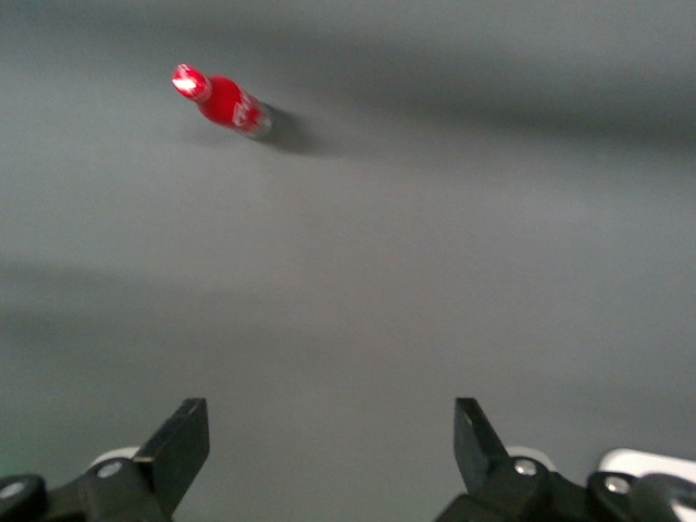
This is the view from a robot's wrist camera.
left/right distance from the fingertips to the coke bottle at [224, 100]
Report lengths in centimetres.
13.2 to the left
How far ahead along the tool axis is the coke bottle at [224, 100] from the TCP in centimetres?
32.8
In the tool frame, what's the up-or-down component of the offset to the coke bottle at [224, 100] from the tool axis in centimetres?
18.9 up
